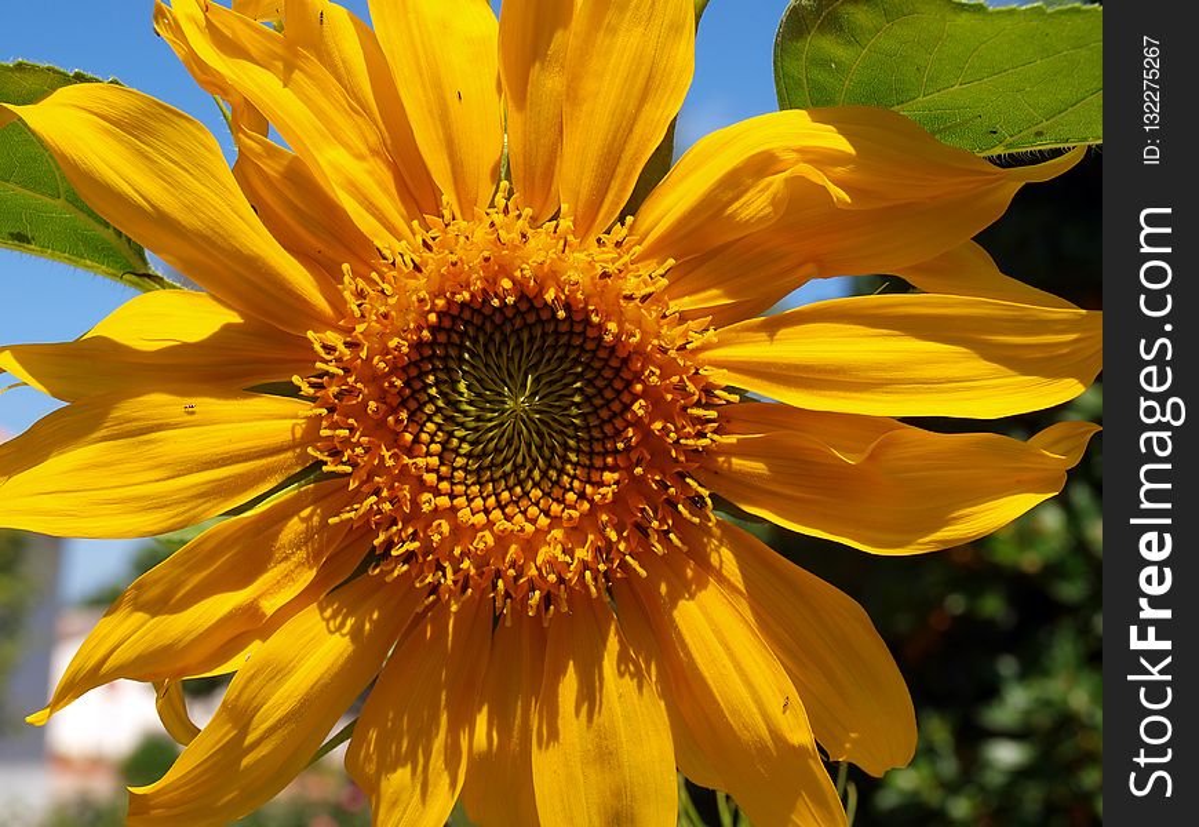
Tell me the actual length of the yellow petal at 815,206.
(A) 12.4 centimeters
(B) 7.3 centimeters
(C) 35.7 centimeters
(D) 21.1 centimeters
(B) 7.3 centimeters

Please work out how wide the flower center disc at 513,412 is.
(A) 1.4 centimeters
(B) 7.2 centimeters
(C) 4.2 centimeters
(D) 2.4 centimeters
(B) 7.2 centimeters

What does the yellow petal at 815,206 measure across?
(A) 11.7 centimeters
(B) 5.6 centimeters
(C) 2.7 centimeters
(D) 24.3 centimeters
(C) 2.7 centimeters

